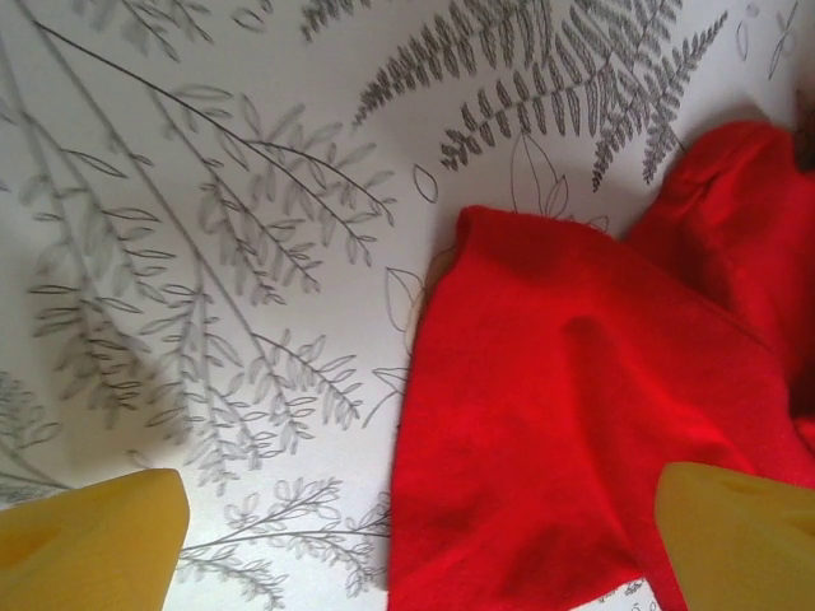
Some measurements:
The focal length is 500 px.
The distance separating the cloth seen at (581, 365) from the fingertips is 6.2 centimetres.
